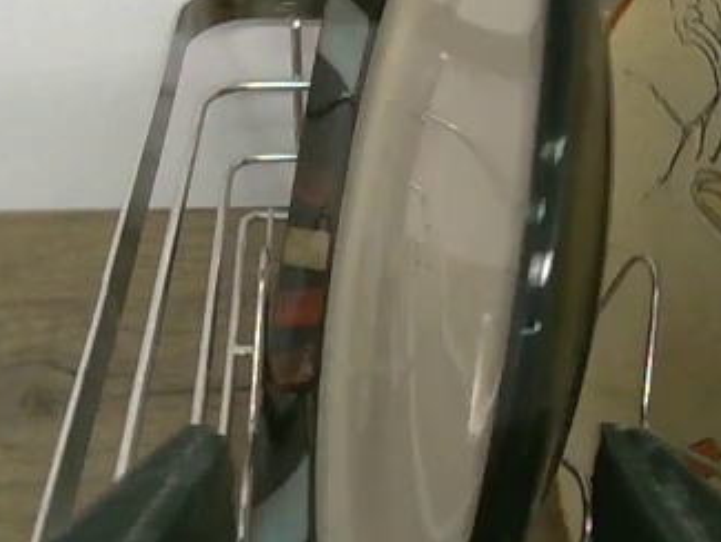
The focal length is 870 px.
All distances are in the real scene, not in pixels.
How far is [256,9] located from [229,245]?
0.364ft

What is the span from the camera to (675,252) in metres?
0.224

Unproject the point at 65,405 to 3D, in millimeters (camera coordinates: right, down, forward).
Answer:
(-98, 44, 299)

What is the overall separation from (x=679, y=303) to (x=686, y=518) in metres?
0.157

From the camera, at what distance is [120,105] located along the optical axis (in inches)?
12.75

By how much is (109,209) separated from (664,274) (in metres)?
0.229

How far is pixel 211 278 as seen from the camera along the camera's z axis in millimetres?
332

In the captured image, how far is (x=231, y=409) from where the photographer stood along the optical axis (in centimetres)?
29.9

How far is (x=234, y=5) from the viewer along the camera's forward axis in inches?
10.56

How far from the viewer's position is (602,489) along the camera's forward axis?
0.282ft

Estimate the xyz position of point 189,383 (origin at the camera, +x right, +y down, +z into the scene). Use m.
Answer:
(-0.058, 0.038, 0.306)

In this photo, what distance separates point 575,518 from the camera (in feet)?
0.896

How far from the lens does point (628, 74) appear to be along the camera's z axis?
0.788ft

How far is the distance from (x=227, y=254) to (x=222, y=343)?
43mm

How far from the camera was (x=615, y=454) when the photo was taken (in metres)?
0.085

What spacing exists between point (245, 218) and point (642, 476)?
11.36 inches

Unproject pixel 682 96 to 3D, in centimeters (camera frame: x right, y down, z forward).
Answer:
(8.7, -4.7, 22.6)

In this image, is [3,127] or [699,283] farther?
[3,127]

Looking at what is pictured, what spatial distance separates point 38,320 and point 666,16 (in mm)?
238
